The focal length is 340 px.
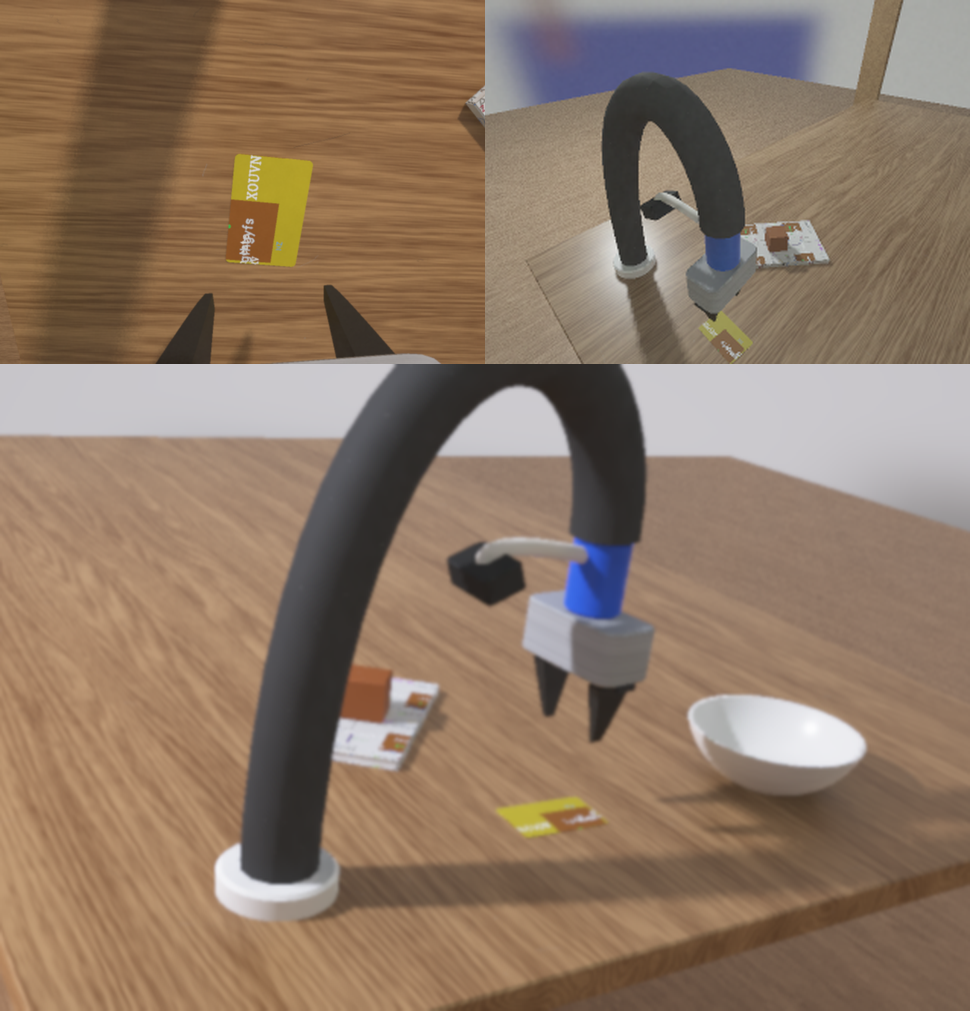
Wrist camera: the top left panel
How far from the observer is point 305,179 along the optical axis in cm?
23.6

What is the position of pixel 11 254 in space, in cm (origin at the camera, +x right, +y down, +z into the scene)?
(-16.8, 5.3, 26.1)

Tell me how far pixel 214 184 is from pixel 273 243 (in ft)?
0.207

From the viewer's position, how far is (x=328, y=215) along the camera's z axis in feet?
0.808

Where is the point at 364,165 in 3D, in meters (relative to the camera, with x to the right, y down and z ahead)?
(0.086, -0.011, 0.232)

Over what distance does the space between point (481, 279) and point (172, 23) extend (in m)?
0.299

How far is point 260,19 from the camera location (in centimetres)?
20.2

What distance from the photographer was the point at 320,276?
0.265 metres

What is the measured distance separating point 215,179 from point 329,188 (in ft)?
0.265

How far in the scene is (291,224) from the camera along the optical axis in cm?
24.8

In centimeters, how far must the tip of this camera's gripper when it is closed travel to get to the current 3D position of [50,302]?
19.9

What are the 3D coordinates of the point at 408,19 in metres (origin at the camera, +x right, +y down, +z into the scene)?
(0.100, -0.098, 0.199)

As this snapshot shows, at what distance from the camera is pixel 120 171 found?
237 millimetres

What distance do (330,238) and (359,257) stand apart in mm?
29

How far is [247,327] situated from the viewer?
28.4cm

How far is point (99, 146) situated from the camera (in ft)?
0.757

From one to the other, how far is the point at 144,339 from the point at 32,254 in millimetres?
110

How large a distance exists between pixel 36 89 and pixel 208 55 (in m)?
0.108

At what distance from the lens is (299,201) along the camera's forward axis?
9.51 inches
